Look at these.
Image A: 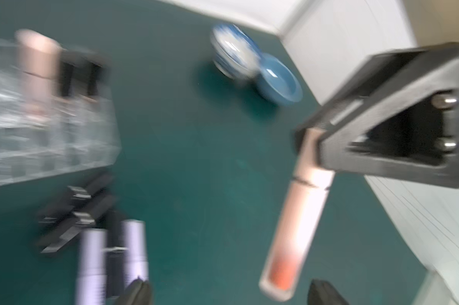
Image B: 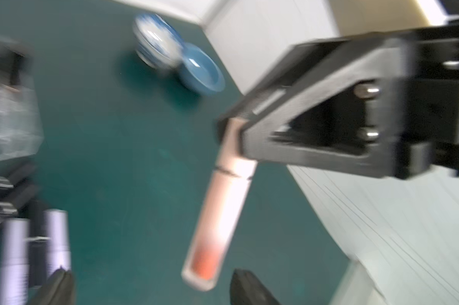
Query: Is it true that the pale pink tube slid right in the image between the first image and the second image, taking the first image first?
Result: no
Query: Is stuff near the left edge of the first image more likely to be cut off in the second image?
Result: yes
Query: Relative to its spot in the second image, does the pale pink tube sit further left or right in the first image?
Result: right
